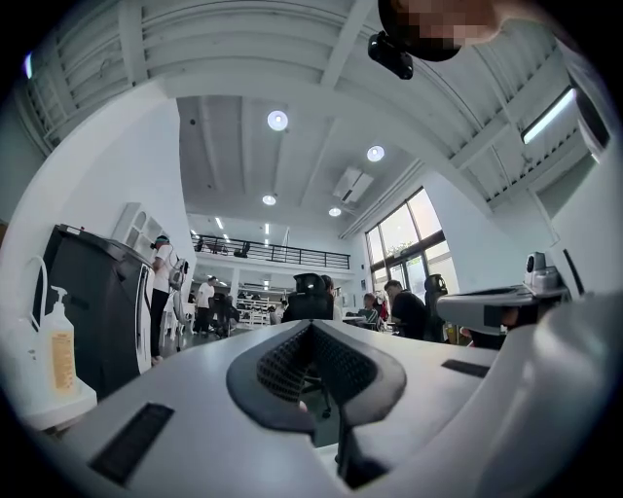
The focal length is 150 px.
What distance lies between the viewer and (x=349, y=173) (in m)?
4.53

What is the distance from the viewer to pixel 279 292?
5.76m

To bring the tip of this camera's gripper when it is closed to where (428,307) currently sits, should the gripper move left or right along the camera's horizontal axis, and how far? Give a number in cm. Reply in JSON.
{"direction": "right", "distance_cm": 108.5}

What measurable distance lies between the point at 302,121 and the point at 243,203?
396.9 centimetres

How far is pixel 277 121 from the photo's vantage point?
2.86 m

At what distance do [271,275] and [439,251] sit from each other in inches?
230.01

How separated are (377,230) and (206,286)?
6385 millimetres

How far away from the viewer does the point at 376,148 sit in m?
3.42

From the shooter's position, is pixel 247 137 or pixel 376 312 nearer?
pixel 376 312

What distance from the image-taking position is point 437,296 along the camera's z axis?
1.09 metres

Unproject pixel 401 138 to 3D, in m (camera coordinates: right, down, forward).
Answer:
(0.891, -1.082, 1.094)

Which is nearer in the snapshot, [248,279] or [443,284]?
[443,284]

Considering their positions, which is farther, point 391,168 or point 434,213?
point 391,168

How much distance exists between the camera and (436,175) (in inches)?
123.55

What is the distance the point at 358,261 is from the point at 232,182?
642.3 centimetres

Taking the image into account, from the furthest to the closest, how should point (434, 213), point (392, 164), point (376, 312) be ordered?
point (392, 164)
point (434, 213)
point (376, 312)

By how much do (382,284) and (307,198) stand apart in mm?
4667

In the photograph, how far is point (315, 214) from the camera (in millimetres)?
6916

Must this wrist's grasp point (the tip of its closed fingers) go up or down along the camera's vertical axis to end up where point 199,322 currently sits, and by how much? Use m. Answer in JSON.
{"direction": "down", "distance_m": 1.779}

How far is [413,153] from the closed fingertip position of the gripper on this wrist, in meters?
1.87

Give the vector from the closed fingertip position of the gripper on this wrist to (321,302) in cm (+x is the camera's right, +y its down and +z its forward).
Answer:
(8.5, 37.6, 103.6)

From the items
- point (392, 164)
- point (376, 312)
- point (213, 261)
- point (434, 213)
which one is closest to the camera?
point (376, 312)

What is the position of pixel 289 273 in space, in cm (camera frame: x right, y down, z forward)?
(-84.1, 100.9, 588.6)

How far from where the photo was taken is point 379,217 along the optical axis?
18.494 feet

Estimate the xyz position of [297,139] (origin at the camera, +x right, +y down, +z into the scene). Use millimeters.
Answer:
(-414, -3540, 4079)

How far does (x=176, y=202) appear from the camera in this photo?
2.25 m

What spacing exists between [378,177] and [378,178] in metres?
0.05
